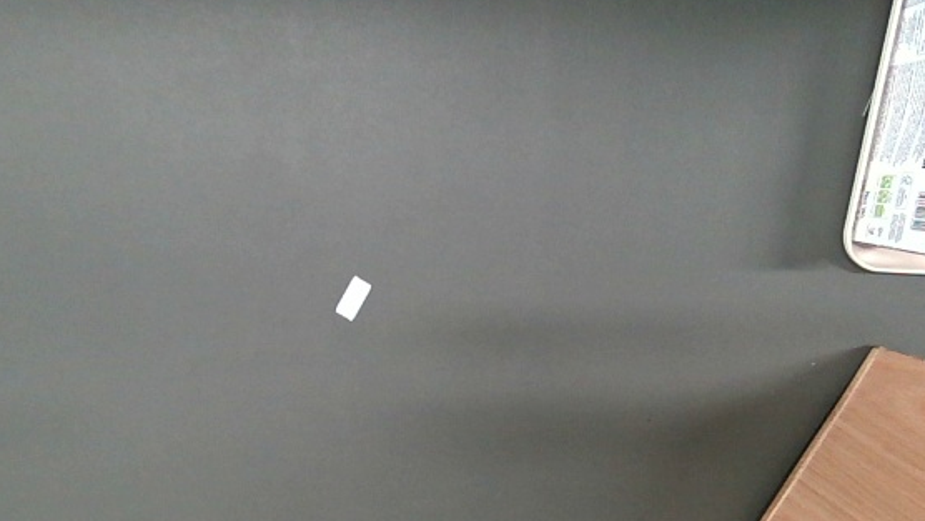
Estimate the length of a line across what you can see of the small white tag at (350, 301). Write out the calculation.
Actual span ≈ 3.8 cm
Endpoints: (342, 317), (363, 279)
Span in the image = sqrt((363 - 342)^2 + (317 - 279)^2) = 43 px
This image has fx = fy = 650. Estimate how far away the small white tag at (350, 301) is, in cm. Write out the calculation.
Depth = focal length * actual span / span in the image = 650 * 3.8 / 43 = 57.4 cm
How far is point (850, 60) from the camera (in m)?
0.502
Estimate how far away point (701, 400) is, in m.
0.587
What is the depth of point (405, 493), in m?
0.613
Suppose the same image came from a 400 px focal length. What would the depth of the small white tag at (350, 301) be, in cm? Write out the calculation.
Depth = focal length * actual span / span in the image = 400 * 3.8 / 43 = 35.3 cm
